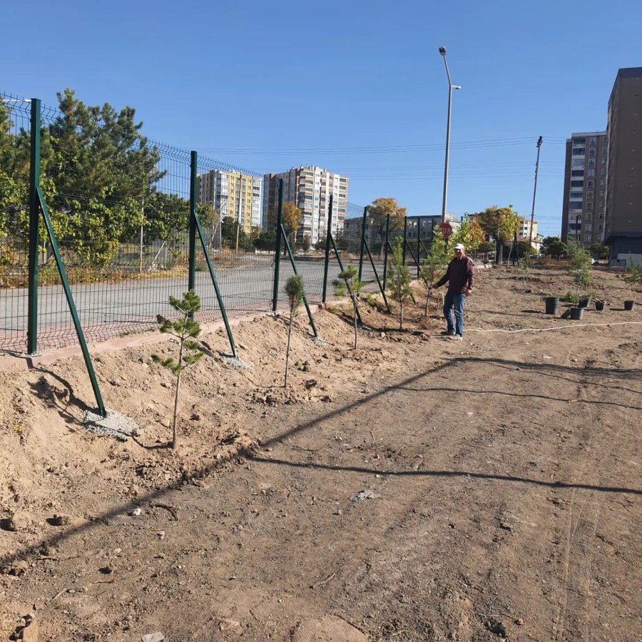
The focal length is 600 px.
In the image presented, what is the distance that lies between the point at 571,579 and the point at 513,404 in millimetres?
3836

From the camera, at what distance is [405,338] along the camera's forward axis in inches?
447

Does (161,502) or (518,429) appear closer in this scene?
(161,502)

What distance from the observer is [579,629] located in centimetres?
283

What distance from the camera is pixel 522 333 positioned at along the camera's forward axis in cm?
1303

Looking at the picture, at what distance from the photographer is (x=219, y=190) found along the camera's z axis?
351 inches

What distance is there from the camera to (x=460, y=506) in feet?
13.7

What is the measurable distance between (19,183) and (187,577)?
11.8 meters

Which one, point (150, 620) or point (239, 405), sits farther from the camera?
point (239, 405)

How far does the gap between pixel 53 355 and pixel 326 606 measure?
362 cm

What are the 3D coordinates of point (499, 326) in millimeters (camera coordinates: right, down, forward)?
(4171, 125, 13953)

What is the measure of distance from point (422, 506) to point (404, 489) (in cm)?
32

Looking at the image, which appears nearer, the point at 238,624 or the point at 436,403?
the point at 238,624

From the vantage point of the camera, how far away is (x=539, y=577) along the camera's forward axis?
3.27m

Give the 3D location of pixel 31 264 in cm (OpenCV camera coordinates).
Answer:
(-247, -48, 510)

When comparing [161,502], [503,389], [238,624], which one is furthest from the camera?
[503,389]

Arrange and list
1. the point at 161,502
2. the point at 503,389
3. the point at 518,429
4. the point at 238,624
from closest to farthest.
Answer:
the point at 238,624 < the point at 161,502 < the point at 518,429 < the point at 503,389

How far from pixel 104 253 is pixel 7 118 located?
1.79 meters

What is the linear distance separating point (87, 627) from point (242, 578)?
80 cm

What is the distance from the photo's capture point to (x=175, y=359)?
6.71 metres

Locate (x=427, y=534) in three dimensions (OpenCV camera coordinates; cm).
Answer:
(67, 134, 375)

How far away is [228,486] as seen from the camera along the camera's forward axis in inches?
178

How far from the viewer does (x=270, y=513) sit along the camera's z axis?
4.08 m
